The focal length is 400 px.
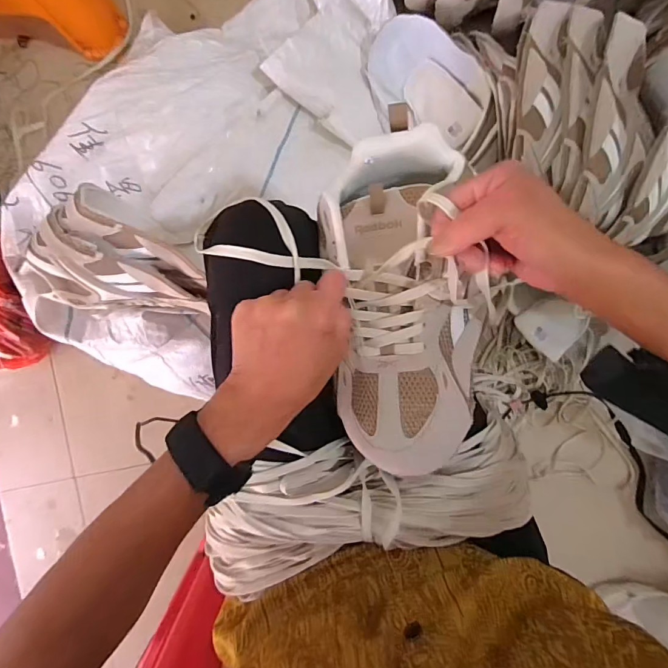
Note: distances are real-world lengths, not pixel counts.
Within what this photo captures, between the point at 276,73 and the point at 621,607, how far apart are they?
3.436ft

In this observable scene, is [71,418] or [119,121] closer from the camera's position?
[119,121]

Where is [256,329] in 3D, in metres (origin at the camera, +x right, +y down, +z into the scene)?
(-0.050, -0.003, 0.265)

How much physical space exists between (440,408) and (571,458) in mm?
559

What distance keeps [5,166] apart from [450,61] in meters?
0.821

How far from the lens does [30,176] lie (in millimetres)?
599

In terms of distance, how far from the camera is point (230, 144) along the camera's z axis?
0.616m

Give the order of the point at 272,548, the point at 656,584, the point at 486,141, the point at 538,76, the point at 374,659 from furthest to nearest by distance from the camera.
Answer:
the point at 656,584 > the point at 486,141 > the point at 538,76 > the point at 272,548 > the point at 374,659

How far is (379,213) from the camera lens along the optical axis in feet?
1.031

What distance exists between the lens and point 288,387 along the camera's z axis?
0.259 metres

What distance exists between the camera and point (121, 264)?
497mm

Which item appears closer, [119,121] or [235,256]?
[235,256]

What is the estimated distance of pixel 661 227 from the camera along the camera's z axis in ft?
1.769

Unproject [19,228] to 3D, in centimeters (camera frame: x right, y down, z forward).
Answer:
(-47.1, -15.9, 61.6)

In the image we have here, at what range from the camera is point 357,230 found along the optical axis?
31.9 cm

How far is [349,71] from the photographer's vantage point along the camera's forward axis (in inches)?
25.97

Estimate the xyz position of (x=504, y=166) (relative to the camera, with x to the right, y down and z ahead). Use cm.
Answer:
(10.3, -10.2, 23.9)

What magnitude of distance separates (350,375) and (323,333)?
0.264 ft

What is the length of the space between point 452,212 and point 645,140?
421 mm

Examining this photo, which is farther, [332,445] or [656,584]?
[656,584]

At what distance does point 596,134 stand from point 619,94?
0.053 meters

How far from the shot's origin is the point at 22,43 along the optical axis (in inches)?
27.95

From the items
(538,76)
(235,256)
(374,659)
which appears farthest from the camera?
(538,76)
